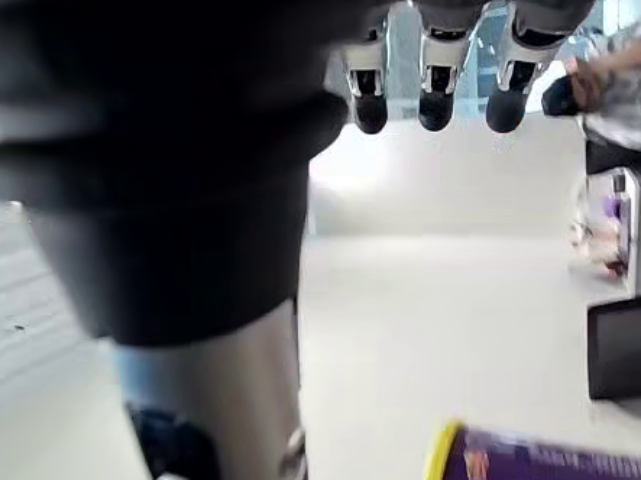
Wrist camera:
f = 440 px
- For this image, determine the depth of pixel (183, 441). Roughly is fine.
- 8 cm
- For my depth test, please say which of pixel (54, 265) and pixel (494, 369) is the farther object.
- pixel (494, 369)
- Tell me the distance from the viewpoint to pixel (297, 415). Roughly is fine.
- 9 cm
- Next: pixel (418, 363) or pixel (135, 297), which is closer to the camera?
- pixel (135, 297)
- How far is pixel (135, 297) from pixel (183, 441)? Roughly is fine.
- 3 cm
